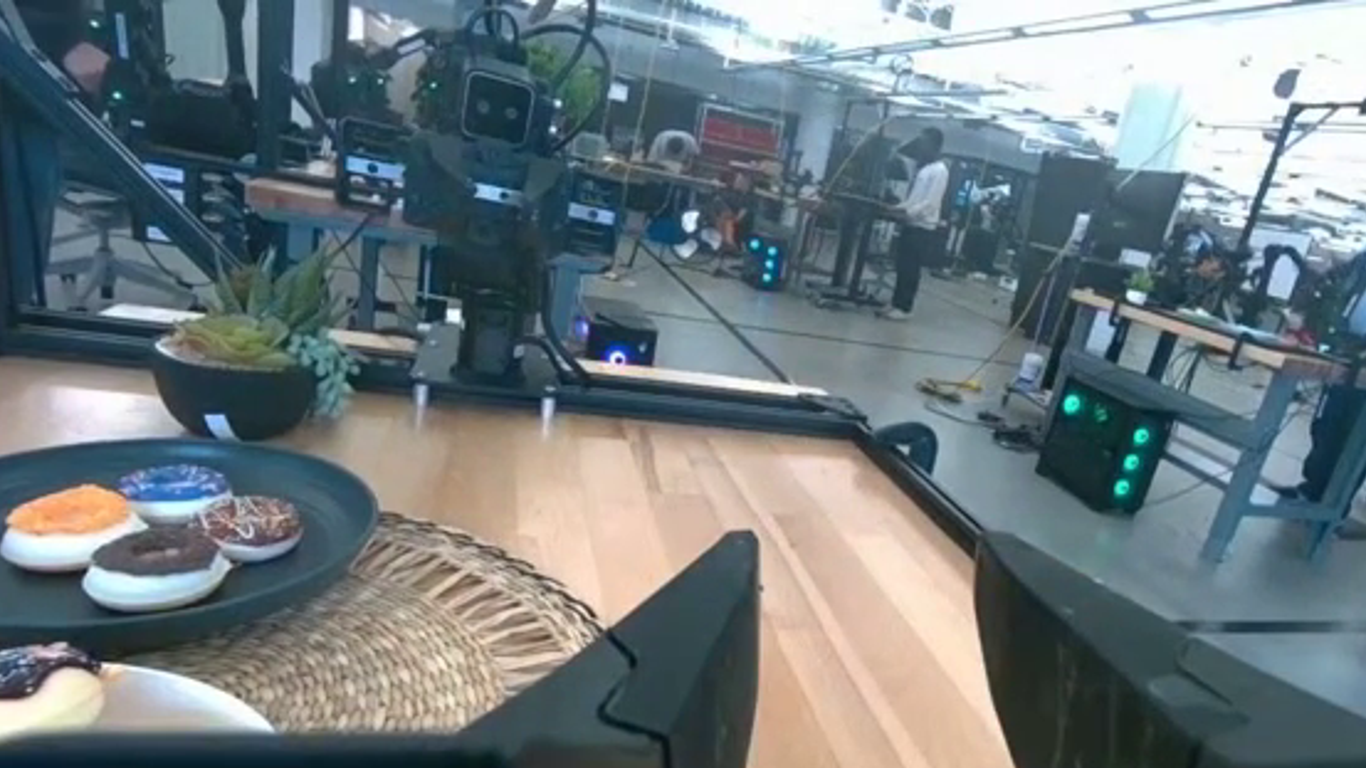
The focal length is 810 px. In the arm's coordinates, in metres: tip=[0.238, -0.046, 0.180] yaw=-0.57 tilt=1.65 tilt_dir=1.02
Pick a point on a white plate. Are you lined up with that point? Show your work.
White plate: at (154, 702)
Going straight down, the gripper lands: below the image
Error right in the image ≈ -0.202 m
Error up in the image ≈ 0.146 m
Image right, in the arm's axes = (cos(yaw), sin(yaw)) = (cos(-0.57), sin(-0.57)) = (0.842, -0.540)
Image up, in the arm's axes = (-sin(yaw), cos(yaw)) = (0.540, 0.842)
Move = error right · image right + error up · image up = -0.202 · (0.842, -0.540) + 0.146 · (0.540, 0.842) = (-0.091, 0.232) m
Goal = tip + move = (0.238, -0.046) + (-0.091, 0.232) = (0.147, 0.186) m
Length of the move = √((-0.091)² + 0.232²) = 0.249 m
Lined up (within 0.02 m)? 0.249 ≥ 0.02, so no
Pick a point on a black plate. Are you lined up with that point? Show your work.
Black plate: at (287, 477)
Going straight down, the gripper lands: below the image
Error right in the image ≈ -0.260 m
Error up in the image ≈ 0.326 m
Image right, in the arm's axes = (cos(yaw), sin(yaw)) = (cos(-0.57), sin(-0.57)) = (0.842, -0.540)
Image up, in the arm's axes = (-sin(yaw), cos(yaw)) = (0.540, 0.842)
Move = error right · image right + error up · image up = -0.260 · (0.842, -0.540) + 0.326 · (0.540, 0.842) = (-0.043, 0.415) m
Goal = tip + move = (0.238, -0.046) + (-0.043, 0.415) = (0.195, 0.369) m
Length of the move = √((-0.043)² + 0.415²) = 0.417 m
Lined up (within 0.02 m)? 0.417 ≥ 0.02, so no
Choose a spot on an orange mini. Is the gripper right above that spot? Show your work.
Orange mini: at (77, 509)
Going straight down, the gripper lands: below the image
Error right in the image ≈ -0.302 m
Error up in the image ≈ 0.235 m
Image right, in the arm's axes = (cos(yaw), sin(yaw)) = (cos(-0.57), sin(-0.57)) = (0.842, -0.540)
Image up, in the arm's axes = (-sin(yaw), cos(yaw)) = (0.540, 0.842)
Move = error right · image right + error up · image up = -0.302 · (0.842, -0.540) + 0.235 · (0.540, 0.842) = (-0.127, 0.361) m
Goal = tip + move = (0.238, -0.046) + (-0.127, 0.361) = (0.111, 0.315) m
Length of the move = √((-0.127)² + 0.361²) = 0.383 m
Lined up (within 0.02 m)? 0.383 ≥ 0.02, so no
